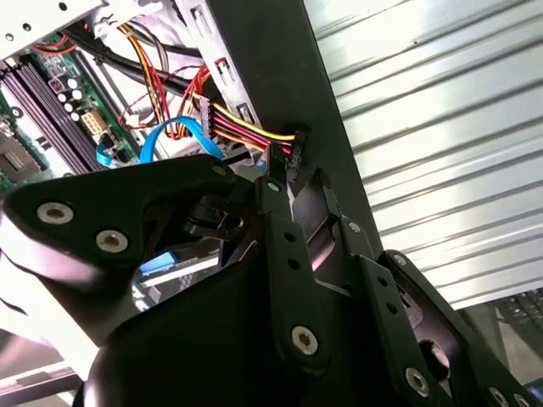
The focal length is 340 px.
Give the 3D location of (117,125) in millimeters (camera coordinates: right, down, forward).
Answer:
(-148, -74, 324)

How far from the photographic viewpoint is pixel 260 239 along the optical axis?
9.3cm

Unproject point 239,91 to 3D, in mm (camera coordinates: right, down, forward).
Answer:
(-14, -52, 157)

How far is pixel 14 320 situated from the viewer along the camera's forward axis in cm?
8.7

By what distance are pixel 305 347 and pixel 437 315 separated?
5.7cm

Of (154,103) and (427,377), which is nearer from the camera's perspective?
(427,377)

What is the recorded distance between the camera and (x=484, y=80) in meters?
0.32

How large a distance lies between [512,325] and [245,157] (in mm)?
650

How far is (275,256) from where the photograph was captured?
8.3cm

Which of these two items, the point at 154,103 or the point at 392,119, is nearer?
the point at 154,103

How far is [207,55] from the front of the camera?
149 millimetres

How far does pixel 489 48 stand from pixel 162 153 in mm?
328

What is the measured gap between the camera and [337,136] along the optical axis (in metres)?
0.16

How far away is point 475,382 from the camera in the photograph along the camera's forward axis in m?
0.08

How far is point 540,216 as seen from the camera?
40.0 centimetres

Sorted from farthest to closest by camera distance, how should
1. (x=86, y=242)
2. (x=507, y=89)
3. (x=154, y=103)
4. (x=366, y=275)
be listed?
(x=507, y=89), (x=154, y=103), (x=366, y=275), (x=86, y=242)

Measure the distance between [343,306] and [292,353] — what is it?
31 mm

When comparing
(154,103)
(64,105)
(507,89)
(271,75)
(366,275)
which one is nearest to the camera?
(366,275)

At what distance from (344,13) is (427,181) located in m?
0.20

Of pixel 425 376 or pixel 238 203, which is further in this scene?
pixel 238 203

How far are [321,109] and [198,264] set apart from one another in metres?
0.14

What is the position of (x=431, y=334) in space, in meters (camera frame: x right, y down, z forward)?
(0.048, 0.040, 0.100)

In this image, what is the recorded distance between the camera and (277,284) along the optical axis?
75mm
